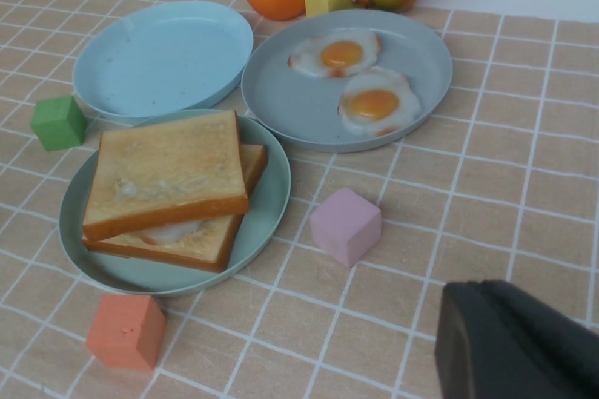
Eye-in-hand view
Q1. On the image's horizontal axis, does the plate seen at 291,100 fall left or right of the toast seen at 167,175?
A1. right

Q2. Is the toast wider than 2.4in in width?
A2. yep

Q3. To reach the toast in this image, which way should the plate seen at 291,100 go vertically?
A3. down

